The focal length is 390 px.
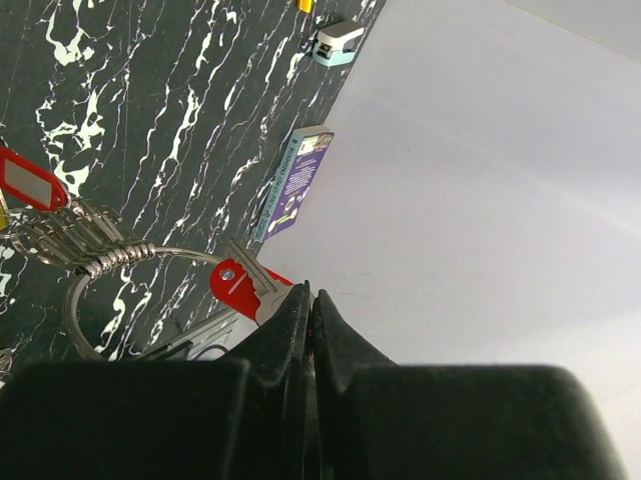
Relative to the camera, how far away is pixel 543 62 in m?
0.663

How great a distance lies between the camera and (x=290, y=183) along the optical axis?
25.53 inches

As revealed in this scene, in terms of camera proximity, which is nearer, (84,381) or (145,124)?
(84,381)

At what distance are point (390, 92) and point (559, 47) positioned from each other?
0.288 metres

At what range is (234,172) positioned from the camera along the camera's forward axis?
0.479 m

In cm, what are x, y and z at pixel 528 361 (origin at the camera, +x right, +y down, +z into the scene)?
(39.7, 22.0, 71.8)

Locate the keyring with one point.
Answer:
[180, 252]

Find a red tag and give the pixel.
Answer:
(29, 180)

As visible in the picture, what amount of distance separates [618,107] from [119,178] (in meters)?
0.763

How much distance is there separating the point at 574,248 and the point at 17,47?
78.4 cm

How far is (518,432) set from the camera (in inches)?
1.16

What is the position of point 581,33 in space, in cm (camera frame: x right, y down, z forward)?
(43.2, -33.7, 62.5)

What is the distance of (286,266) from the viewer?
794 millimetres

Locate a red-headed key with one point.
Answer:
(237,285)

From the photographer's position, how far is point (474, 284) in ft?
2.371

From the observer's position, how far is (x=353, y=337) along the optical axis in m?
0.091

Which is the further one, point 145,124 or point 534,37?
point 534,37

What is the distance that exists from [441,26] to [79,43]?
653 mm

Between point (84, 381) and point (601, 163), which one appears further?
point (601, 163)

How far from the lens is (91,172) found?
0.893ft
